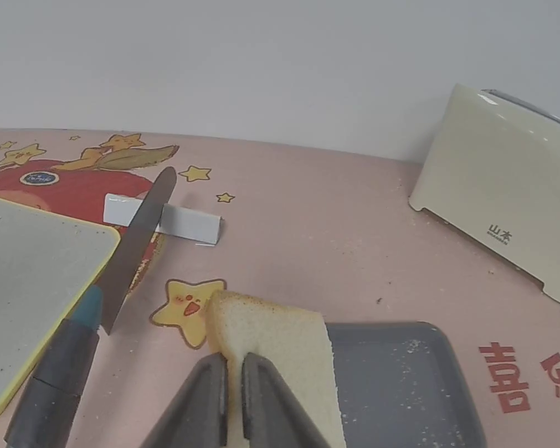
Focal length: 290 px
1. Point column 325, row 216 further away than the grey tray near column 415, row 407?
Yes.
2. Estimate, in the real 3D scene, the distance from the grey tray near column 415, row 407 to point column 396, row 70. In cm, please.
42.3 cm.
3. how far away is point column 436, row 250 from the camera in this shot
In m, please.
0.296 m.
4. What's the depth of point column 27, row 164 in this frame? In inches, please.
12.6 in.
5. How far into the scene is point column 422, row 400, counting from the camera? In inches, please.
6.4 in.
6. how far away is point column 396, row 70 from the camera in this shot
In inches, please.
15.4 in.
